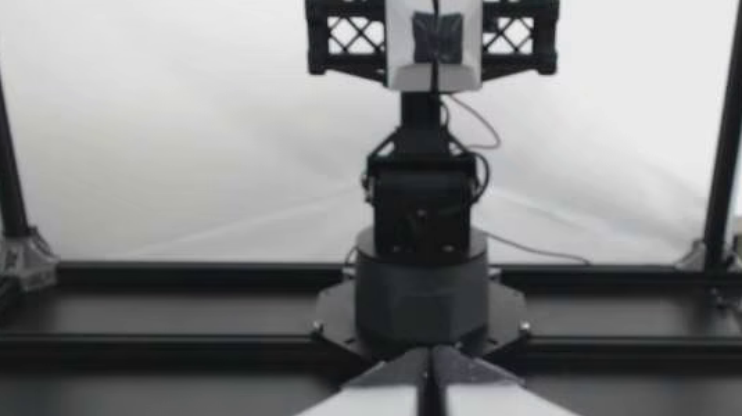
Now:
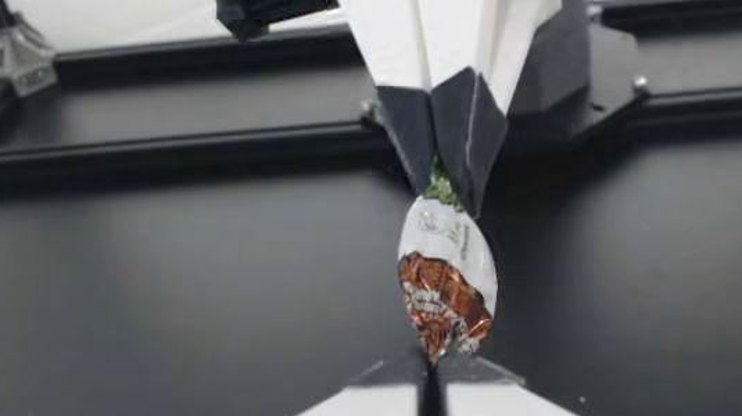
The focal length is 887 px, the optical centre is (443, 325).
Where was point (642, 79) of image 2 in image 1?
[527, 324]
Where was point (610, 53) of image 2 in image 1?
[504, 304]
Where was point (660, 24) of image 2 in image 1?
[545, 286]
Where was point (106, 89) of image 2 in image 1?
[98, 293]
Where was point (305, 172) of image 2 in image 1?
[263, 371]
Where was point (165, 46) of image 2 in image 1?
[152, 264]
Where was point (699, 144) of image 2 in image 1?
[565, 375]
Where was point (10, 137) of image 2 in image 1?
[14, 323]
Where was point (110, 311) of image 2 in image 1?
out of view
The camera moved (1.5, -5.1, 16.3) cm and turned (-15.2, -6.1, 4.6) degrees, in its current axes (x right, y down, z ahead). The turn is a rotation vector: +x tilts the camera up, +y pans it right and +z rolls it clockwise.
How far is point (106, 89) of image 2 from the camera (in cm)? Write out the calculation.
In image 1: (98, 293)
Lens distortion: small
Corrected for the turn = (98, 293) rotated by (15.2, 6.1, -4.6) degrees = (180, 80)
Parallax in x = 180 - 106 = 74 px
Pixels from centre = 180 - 443 = -263 px
Depth = (focal length * move right - pixels from centre * move ahead) / parallax = (887 * 1.5 - (-263) * 16.3) / 74 = (1330.5 - (-4286.9)) / 74 = 5617.4 / 74 = 75.9 cm
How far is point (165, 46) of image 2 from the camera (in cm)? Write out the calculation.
In image 1: (152, 264)
Lens distortion: small
Corrected for the turn = (152, 264) rotated by (15.2, 6.1, -4.6) degrees = (228, 44)
Parallax in x = 228 - 165 = 63 px
Pixels from centre = 228 - 443 = -215 px
Depth = (focal length * move right - pixels from centre * move ahead) / parallax = (887 * 1.5 - (-215) * 16.3) / 63 = (1330.5 - (-3504.5)) / 63 = 4835 / 63 = 76.7 cm
